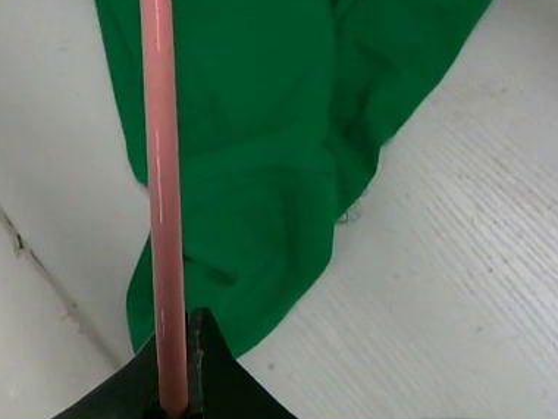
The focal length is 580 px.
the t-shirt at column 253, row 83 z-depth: 29.0 centimetres
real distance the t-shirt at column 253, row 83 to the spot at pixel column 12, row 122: 16.5 centimetres
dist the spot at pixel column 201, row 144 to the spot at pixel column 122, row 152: 7.6 centimetres
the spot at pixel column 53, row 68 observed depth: 35.0 centimetres
